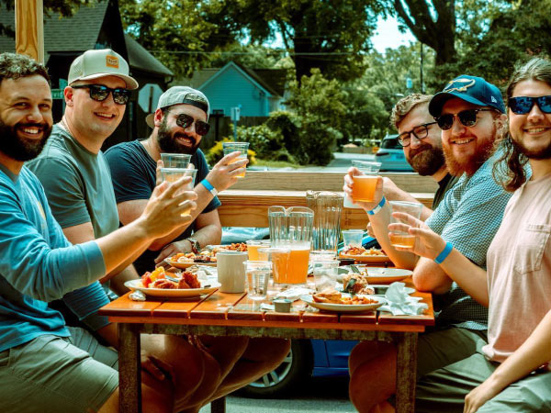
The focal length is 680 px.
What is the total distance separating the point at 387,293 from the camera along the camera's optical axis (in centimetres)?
262

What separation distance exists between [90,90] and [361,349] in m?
2.07

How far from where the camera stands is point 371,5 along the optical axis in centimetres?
3229

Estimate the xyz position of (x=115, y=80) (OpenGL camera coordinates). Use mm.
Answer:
(-936, 738, -3965)

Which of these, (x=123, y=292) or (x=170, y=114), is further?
(x=170, y=114)

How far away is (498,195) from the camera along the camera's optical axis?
305 cm

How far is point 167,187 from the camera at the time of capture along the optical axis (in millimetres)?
2507

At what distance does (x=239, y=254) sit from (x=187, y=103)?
212cm

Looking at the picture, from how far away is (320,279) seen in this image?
279 cm

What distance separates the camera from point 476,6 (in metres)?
28.2

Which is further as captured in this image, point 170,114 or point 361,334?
point 170,114

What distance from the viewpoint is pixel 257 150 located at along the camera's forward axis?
36400mm

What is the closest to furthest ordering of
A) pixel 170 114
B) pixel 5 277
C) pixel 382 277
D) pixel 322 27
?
pixel 5 277 → pixel 382 277 → pixel 170 114 → pixel 322 27

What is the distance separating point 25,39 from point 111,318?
7.95 ft

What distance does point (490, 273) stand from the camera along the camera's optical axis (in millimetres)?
2747

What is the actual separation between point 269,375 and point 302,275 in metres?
2.38

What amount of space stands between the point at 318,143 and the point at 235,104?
2168 centimetres

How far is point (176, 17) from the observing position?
36240mm

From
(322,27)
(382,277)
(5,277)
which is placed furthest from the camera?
(322,27)

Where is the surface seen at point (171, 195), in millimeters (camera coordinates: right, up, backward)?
(-380, 42, -2476)

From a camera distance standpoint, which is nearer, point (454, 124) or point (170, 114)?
point (454, 124)

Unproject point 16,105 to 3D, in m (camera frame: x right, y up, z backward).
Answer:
(-1.02, 0.40, -2.68)

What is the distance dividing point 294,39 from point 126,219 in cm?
4053
